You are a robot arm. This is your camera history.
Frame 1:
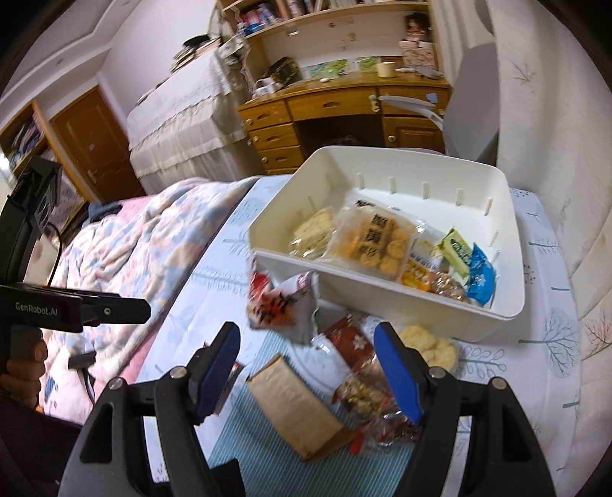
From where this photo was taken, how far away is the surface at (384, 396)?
179 mm
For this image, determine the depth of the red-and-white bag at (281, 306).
233 mm
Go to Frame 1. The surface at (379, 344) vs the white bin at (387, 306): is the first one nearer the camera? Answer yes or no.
yes
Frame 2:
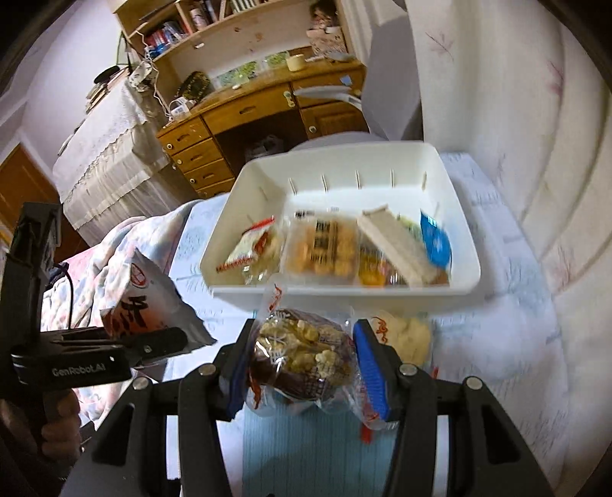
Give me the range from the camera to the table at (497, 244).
262 mm
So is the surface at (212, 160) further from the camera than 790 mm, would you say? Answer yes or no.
yes
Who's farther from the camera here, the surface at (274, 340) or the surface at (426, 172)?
the surface at (426, 172)
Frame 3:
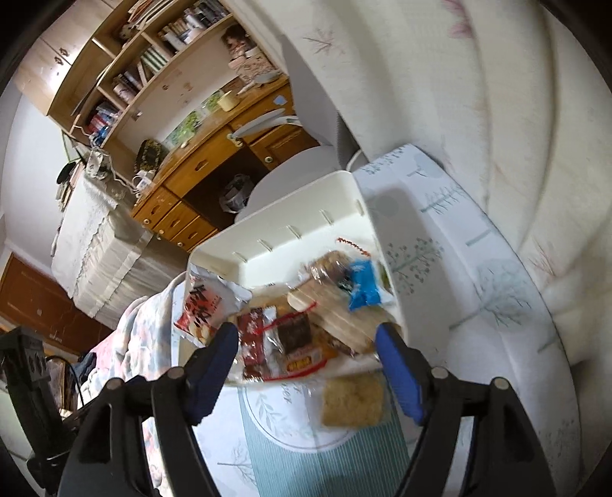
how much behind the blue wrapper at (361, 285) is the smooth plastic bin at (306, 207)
84 mm
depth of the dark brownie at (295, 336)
230 mm
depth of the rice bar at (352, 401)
213 mm
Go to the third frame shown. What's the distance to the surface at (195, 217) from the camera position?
1248 mm
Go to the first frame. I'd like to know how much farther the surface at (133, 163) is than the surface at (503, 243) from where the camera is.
1517 mm
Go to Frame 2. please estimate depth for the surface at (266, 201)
421 mm
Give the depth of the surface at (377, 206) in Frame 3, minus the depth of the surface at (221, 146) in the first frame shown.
-931 mm
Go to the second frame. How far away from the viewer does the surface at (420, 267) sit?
235 mm
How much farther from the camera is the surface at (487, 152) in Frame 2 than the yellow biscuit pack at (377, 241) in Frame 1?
70 mm
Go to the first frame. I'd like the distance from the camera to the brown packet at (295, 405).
208 mm
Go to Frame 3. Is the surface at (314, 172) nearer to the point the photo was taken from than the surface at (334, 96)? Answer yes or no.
no
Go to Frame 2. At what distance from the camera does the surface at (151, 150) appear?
1068 mm
